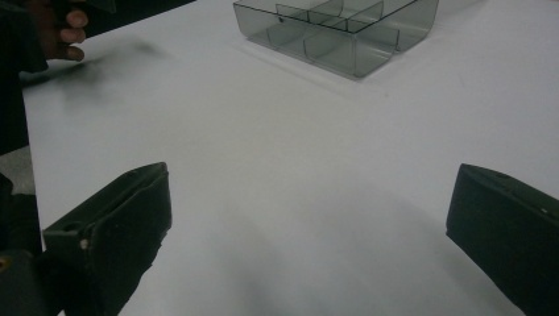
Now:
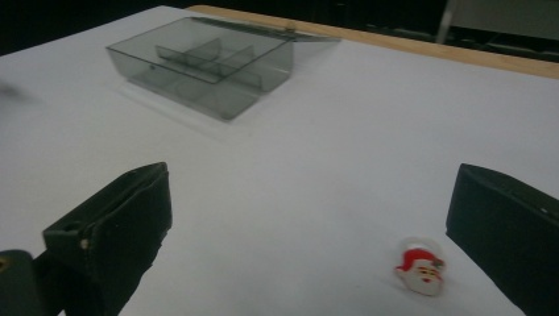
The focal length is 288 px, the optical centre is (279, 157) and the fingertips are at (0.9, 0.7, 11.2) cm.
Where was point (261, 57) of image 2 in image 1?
[393, 14]
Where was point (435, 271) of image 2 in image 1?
out of view
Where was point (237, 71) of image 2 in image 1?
[370, 26]
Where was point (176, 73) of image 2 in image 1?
[307, 24]
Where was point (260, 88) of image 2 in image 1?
[395, 46]
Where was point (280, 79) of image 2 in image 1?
[417, 38]
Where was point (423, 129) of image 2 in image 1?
out of view
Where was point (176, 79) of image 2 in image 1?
[303, 34]
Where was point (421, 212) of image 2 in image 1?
out of view
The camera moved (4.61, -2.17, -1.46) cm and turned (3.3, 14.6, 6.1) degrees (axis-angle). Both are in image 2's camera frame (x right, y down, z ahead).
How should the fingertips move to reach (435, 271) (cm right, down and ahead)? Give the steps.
In image 1: out of view, so can't triangulate
Depth by eye ≈ 14.5 cm
Right of the camera ≈ 8.0 cm
Down from the camera ≈ 5.8 cm
Offset = (right, down, depth) − fingertips = (8.0, 5.8, 14.5) − (0.9, 0.7, 11.2) = (7.1, 5.1, 3.3) cm
Is that point where the fingertips would close? no
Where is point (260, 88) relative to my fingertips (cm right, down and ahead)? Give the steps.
In image 1: (395, 46)
Lens distortion: small
Without the rotation = (395, 46) rotated by (-3.3, -14.6, -6.1) degrees = (304, 64)
Shift in x = 304 − 260 = 44 px
Pixels from centre = 304 − 279 = 25 px
Depth = (focal length × move right − pixels from centre × move ahead) / shift = (288 × 4.61 − 25 × (-1.46)) / 44 = (1327.68 − (-36.5)) / 44 = 1364.18 / 44 = 31.0 cm
Right of the camera = (x − centre x) × depth / focal length = (260 − 279) × 31.0 / 288 = -2.0 cm
Down from the camera = (y − centre y) × depth / focal length = (88 − 157) × 31.0 / 288 = -7.4 cm
Offset = (right, down, depth) − fingertips = (-2.0, -7.4, 31.0) − (0.9, 0.7, 11.2) = (-2.9, -8.1, 19.8) cm
Is that point where the fingertips would close? no
